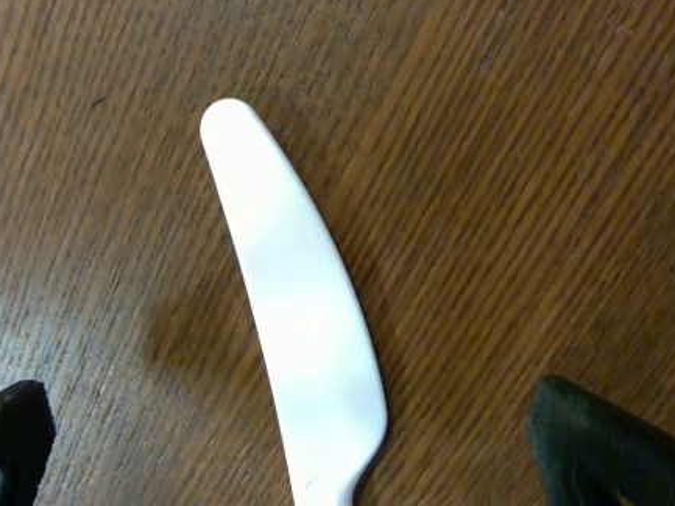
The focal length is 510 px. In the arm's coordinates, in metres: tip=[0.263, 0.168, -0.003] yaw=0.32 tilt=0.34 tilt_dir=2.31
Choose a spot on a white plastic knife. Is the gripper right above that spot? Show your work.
White plastic knife: at (318, 355)
Going straight down, the gripper lands at: (297, 384)
Gap right in the image: about 0.004 m
Gap up in the image: about 0.007 m
Image right, in the arm's axes = (cos(yaw), sin(yaw)) = (cos(0.32), sin(0.32)) = (0.949, 0.315)
Image up, in the arm's axes = (-sin(yaw), cos(yaw)) = (-0.315, 0.949)
Move = gap right * image right + gap up * image up = 0.004 * (0.949, 0.315) + 0.007 * (-0.315, 0.949) = (0.002, 0.008) m
Target = tip + move = (0.263, 0.168) + (0.002, 0.008) = (0.265, 0.176) m
Length of the move = sqrt(0.002^2 + 0.008^2) = 0.008 m
Lined up (within 0.02 m)? 0.008 < 0.02, so yes
